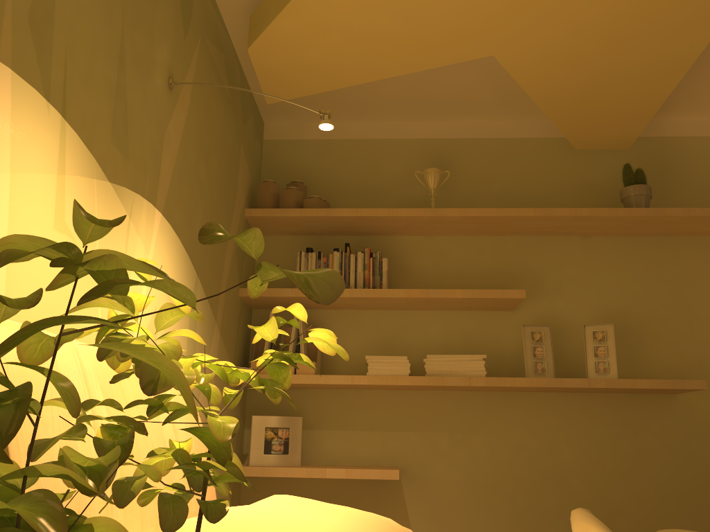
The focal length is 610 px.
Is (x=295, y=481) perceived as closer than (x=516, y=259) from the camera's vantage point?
Yes

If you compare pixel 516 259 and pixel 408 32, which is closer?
pixel 408 32

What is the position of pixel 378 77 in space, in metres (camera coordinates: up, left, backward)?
(0.78, -0.10, -2.56)

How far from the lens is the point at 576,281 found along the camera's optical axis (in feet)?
10.3

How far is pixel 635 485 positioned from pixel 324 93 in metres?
2.42

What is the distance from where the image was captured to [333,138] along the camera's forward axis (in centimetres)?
341

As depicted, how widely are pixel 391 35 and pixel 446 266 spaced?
1286 mm

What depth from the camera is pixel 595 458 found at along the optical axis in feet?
9.49

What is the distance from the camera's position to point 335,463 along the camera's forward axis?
9.68 ft

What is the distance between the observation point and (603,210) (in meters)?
2.91

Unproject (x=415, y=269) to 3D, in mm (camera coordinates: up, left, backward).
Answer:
(-20, -314, -3185)

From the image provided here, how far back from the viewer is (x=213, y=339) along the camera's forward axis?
2.47m

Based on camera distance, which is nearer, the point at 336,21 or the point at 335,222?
the point at 336,21

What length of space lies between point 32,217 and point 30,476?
969 mm

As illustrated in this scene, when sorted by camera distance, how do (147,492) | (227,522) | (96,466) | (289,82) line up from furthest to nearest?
(289,82), (227,522), (147,492), (96,466)

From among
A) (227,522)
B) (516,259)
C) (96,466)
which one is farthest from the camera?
(516,259)

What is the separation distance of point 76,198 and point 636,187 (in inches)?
101

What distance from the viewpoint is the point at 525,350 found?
2891mm

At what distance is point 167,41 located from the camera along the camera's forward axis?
1.95 meters

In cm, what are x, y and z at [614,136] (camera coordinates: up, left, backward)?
(64, -128, -302)

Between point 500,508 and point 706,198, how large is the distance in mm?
1913

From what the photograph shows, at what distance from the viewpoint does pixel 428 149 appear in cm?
336

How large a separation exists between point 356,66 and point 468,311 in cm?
134
